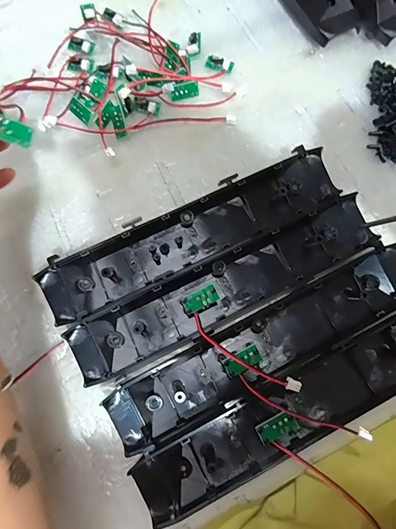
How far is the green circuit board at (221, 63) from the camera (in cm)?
36.4
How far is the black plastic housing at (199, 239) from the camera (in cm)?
30.6
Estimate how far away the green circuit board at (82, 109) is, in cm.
34.1
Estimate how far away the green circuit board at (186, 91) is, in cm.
35.1
